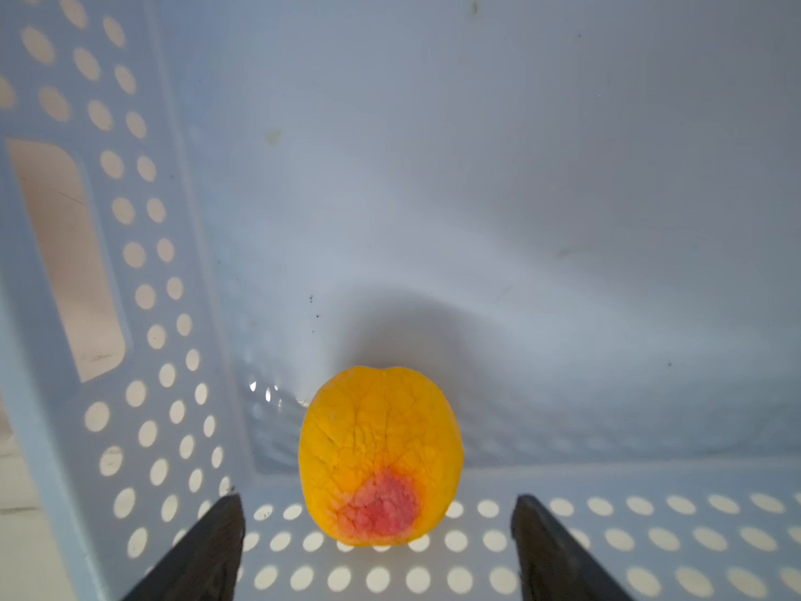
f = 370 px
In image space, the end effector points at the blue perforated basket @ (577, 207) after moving up.
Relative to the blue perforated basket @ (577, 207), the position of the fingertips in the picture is lower.
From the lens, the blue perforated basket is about 13.8cm away.
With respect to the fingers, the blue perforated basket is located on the right.
